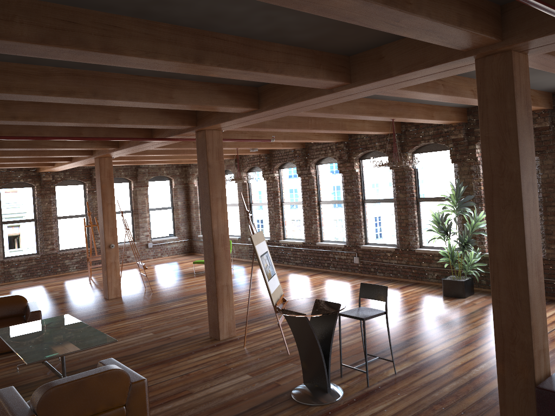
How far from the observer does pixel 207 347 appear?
22.1 ft

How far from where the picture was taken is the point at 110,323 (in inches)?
331

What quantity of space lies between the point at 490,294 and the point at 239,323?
449cm

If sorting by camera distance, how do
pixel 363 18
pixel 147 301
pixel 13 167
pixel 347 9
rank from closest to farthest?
pixel 347 9 < pixel 363 18 < pixel 147 301 < pixel 13 167

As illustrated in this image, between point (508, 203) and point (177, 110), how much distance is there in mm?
4543

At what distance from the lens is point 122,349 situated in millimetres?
6891

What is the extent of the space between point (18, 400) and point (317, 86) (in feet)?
12.4

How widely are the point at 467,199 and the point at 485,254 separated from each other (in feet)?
4.14

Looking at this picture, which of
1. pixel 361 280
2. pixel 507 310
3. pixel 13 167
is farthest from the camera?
pixel 13 167

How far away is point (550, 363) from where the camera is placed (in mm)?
5359

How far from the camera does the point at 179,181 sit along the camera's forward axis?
1693 cm

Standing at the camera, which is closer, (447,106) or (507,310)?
(507,310)

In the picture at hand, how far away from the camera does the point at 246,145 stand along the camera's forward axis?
11087 millimetres

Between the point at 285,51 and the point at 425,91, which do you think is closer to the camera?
the point at 285,51

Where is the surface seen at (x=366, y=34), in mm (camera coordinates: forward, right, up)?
(3991, 741, 1259)

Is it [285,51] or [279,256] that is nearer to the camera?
[285,51]

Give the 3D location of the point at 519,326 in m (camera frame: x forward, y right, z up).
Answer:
(3.66, 1.85, -1.07)

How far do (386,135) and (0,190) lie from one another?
35.3 feet

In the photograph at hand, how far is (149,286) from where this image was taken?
11.5 meters

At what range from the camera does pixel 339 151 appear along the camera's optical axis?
439 inches

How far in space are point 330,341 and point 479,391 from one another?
5.08ft

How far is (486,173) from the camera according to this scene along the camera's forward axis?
149 inches

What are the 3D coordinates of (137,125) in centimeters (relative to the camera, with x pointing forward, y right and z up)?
(639, -186, 80)
